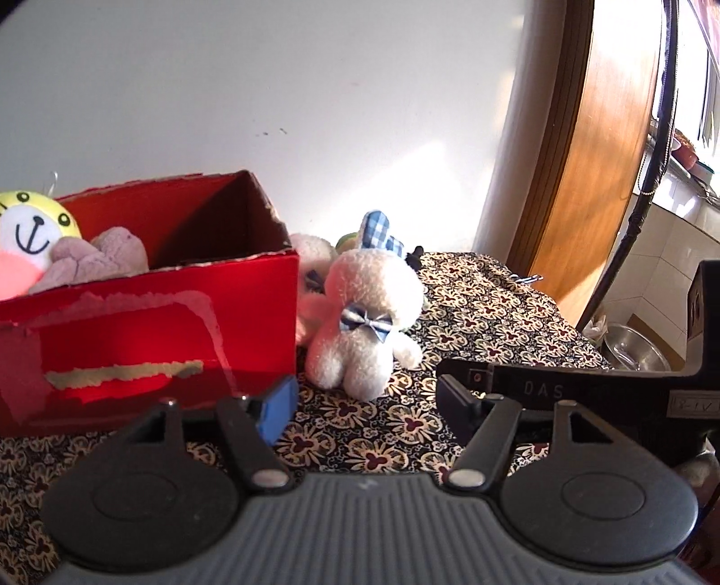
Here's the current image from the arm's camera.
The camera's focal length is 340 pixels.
In terms of distance to the camera, between pixel (596, 265) and pixel (320, 155) the larger belongs to pixel (596, 265).
The range from the camera to pixel (125, 283) is 15 cm.
The distance of pixel (125, 283) from pixel (596, 265) is about 85 cm.
